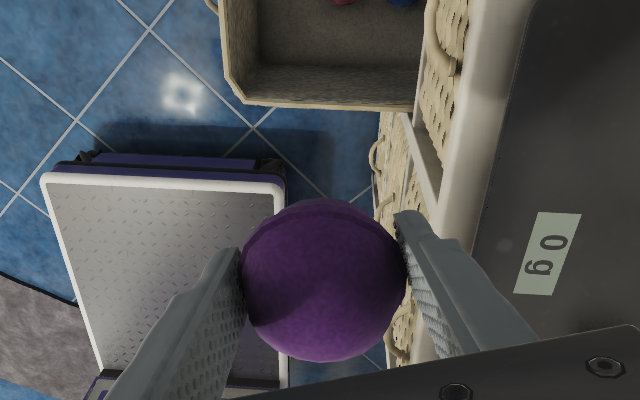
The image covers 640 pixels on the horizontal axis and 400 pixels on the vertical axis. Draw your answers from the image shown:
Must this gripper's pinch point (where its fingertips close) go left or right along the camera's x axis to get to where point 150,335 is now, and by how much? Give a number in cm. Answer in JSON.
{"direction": "left", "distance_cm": 4.7}

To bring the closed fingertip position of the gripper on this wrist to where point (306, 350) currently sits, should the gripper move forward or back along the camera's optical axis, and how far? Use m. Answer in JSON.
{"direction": "back", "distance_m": 0.035}

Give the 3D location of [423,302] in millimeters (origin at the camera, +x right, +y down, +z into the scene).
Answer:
(31, 31, 136)

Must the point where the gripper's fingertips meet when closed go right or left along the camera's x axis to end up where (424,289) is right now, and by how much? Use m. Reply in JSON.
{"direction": "right", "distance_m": 0.029}

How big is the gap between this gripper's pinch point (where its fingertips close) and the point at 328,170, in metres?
0.914

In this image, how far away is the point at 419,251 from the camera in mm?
139

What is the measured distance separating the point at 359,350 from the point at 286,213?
54 millimetres

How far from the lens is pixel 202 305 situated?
136 millimetres

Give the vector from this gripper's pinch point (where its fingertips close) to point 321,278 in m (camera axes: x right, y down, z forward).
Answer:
(0.000, 0.002, -0.043)

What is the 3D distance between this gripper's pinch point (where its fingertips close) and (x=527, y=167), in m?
0.131

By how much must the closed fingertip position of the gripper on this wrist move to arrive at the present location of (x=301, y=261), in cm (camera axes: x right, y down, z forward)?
(-0.6, -0.4, -4.2)

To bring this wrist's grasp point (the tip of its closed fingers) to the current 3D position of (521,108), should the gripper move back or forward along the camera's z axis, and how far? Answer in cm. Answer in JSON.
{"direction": "forward", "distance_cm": 4.1}

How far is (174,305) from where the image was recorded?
0.140 meters

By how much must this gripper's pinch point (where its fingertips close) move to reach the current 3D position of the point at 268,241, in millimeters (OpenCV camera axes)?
(-18, -9, -31)

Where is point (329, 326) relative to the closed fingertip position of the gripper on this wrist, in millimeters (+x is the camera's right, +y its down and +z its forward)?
(3, 17, -41)

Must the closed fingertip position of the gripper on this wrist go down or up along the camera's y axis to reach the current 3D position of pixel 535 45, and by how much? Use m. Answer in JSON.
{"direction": "up", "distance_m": 0.095}

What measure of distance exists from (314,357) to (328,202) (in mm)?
54

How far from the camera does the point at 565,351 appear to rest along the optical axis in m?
0.067

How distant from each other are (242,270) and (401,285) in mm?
59

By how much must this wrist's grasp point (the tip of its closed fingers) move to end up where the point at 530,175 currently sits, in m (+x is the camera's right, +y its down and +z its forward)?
(0.113, -0.036, 0.059)
